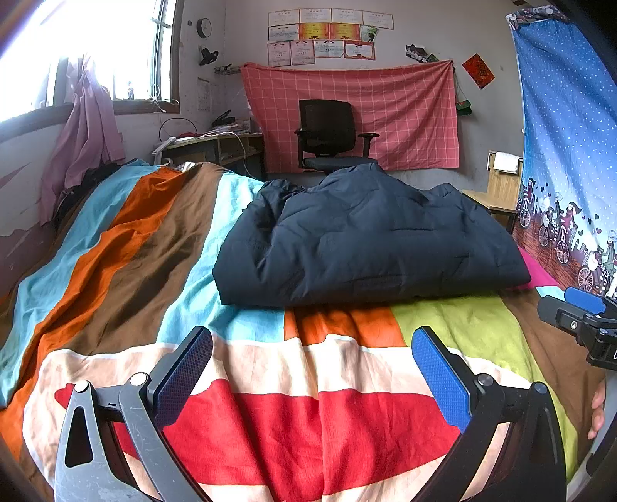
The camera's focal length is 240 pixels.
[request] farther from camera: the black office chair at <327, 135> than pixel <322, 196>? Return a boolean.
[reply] True
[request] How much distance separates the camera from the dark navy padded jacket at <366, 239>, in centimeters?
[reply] Looks like 34.8cm.
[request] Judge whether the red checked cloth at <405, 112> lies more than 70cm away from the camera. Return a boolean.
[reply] True
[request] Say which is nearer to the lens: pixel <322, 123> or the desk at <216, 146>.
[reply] The desk at <216, 146> is nearer.
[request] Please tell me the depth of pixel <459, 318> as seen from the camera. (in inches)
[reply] The camera is 13.5in from pixel <459, 318>.
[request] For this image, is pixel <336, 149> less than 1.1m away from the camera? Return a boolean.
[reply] False
